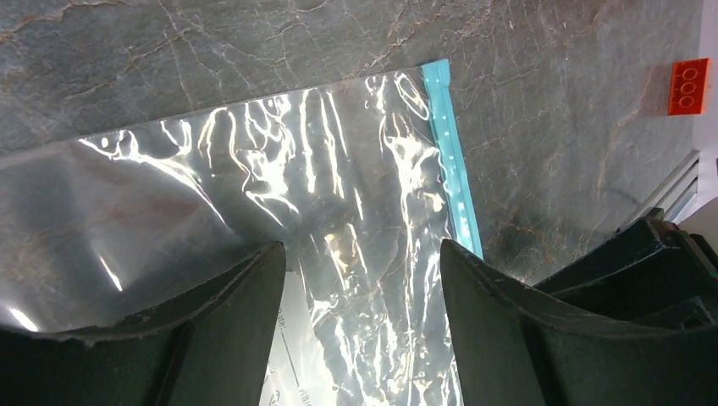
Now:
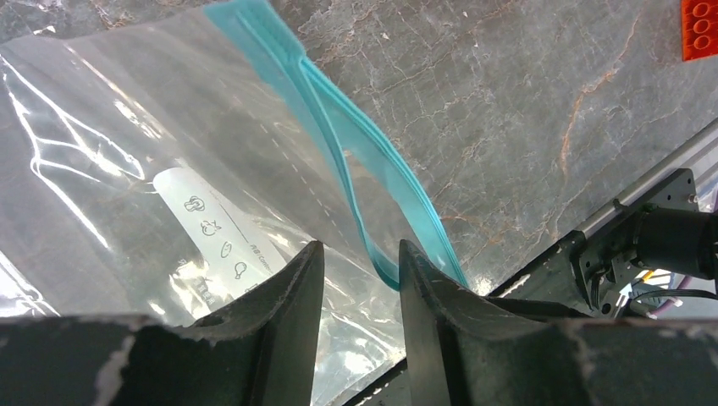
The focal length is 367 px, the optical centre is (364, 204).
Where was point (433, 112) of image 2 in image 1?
[530, 117]
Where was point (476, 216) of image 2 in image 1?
[541, 231]
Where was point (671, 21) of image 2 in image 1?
[667, 79]
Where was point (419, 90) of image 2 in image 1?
[525, 91]
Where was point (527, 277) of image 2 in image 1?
hidden
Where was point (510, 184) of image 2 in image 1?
[566, 203]
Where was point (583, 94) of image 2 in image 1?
[617, 127]
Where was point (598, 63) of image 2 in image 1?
[629, 102]
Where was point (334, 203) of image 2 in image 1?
[446, 199]
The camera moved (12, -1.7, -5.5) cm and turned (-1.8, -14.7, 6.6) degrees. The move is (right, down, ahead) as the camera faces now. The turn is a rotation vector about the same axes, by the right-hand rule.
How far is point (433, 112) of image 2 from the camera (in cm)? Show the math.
Match in image 1: (530, 117)
Lens distortion: small
Without the rotation = (530, 117) rotated by (1.8, 14.7, -6.6) degrees = (649, 61)
Disparity in x = 649 - 433 = 216 px
Pixels from centre = 649 - 364 = 285 px
Depth = (focal length * move right - pixels from centre * move ahead) / disparity = (367 * 12 - 285 * (-5.5)) / 216 = (4404 - (-1567.5)) / 216 = 5971.5 / 216 = 27.6 cm
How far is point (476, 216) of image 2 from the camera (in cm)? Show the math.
Match in image 1: (541, 231)
Lens distortion: small
Without the rotation = (541, 231) rotated by (1.8, 14.7, -6.6) degrees = (678, 193)
Disparity in x = 678 - 476 = 202 px
Pixels from centre = 678 - 364 = 314 px
Depth = (focal length * move right - pixels from centre * move ahead) / disparity = (367 * 12 - 314 * (-5.5)) / 202 = (4404 - (-1727)) / 202 = 6131 / 202 = 30.4 cm
